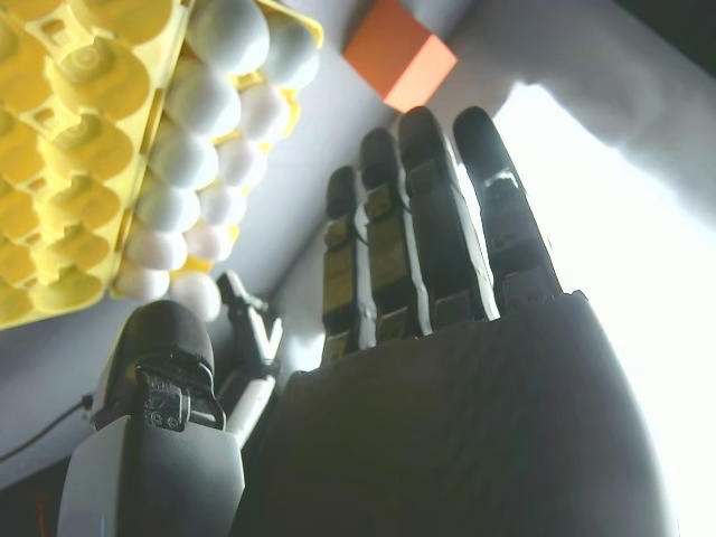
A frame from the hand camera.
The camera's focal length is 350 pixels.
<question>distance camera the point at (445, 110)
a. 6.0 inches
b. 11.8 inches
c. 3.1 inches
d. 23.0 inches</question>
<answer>d</answer>
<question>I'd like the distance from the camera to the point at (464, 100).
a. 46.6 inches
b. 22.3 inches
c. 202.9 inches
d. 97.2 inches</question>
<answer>b</answer>
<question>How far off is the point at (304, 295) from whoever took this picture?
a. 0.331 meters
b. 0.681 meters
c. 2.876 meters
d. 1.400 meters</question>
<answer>b</answer>
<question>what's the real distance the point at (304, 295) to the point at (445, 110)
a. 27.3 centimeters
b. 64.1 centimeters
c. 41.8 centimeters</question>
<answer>c</answer>
